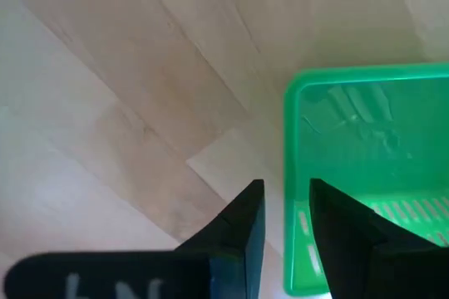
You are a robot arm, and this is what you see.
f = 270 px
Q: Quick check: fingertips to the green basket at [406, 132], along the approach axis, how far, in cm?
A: 5.6 cm along the approach axis.
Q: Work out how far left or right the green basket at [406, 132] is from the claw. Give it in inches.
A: 3.0 in right.
